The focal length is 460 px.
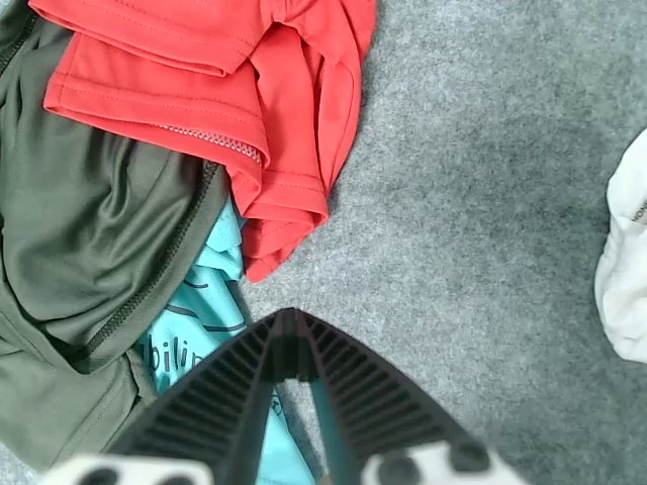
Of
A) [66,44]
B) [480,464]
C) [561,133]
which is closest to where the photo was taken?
[480,464]

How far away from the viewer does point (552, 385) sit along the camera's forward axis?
0.25 meters

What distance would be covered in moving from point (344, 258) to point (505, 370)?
10.7 centimetres

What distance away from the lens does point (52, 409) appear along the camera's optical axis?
252 mm

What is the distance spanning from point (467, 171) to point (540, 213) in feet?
0.15

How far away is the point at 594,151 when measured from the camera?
0.785ft

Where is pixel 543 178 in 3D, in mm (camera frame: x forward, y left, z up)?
(243, -117, 35)

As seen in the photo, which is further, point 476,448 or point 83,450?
point 83,450

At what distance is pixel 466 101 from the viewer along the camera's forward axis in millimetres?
244

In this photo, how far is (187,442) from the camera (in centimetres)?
8.2

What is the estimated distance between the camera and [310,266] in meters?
0.26

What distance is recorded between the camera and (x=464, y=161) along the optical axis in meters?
0.25

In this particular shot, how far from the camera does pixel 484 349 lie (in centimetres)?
25.0

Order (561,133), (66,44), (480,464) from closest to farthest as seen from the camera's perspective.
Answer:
1. (480,464)
2. (66,44)
3. (561,133)

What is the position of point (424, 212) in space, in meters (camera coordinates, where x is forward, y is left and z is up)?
(0.250, -0.056, 0.017)

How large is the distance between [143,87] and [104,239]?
7.7 centimetres

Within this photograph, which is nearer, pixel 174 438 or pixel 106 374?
pixel 174 438

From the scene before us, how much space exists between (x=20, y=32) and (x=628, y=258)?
0.33 metres

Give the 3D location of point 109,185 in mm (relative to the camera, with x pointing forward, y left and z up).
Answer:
(225, 104, 29)

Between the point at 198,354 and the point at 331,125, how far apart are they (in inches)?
5.47

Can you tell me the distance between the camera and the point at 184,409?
0.294 ft

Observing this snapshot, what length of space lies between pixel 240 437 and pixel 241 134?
0.15 metres

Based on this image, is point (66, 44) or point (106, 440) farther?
point (106, 440)
